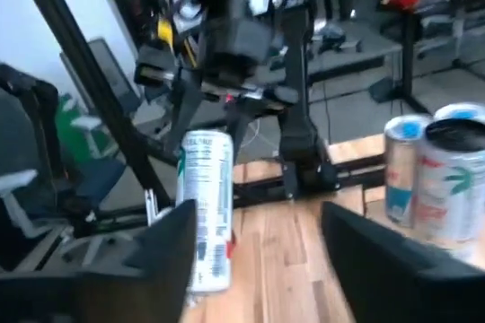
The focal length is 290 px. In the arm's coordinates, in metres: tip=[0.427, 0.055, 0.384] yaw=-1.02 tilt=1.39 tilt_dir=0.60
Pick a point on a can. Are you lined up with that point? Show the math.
Can: at (460, 140)
Where the gripper would land if lowered vertically: below the picture
Offset right in the picture ≈ 0.161 m
Offset up in the picture ≈ 0.138 m
Picture right, in the arm's axes = (cos(yaw), sin(yaw)) = (cos(-1.02), sin(-1.02)) = (0.523, -0.852)
Picture up, in the arm's axes = (-sin(yaw), cos(yaw)) = (0.852, 0.523)
Move = offset right × picture right + offset up × picture up = 0.161 × (0.523, -0.852) + 0.138 × (0.852, 0.523) = (0.202, -0.065) m
Goal = tip + move = (0.427, 0.055) + (0.202, -0.065) = (0.629, -0.010) m
Length of the move = √(0.202² + (-0.065)²) = 0.212 m
Lined up (within 0.02 m)? 0.212 ≥ 0.02, so no
